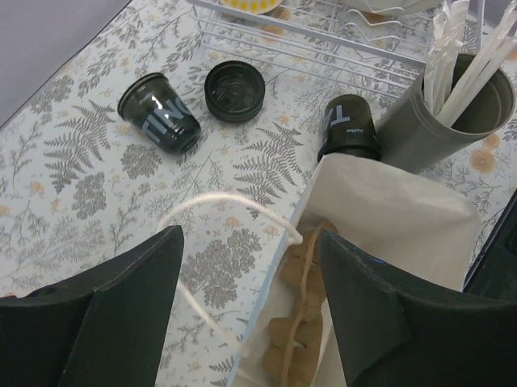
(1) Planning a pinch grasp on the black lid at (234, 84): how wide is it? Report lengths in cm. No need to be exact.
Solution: Roughly 9 centimetres.
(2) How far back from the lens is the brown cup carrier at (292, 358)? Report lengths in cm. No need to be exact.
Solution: It's roughly 41 centimetres from the lens.
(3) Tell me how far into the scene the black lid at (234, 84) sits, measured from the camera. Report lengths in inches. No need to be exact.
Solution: Maybe 19 inches.
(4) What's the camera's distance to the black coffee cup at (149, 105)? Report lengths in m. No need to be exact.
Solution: Roughly 0.42 metres.
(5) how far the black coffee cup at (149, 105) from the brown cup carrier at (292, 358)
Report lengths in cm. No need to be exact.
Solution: Around 39 centimetres.
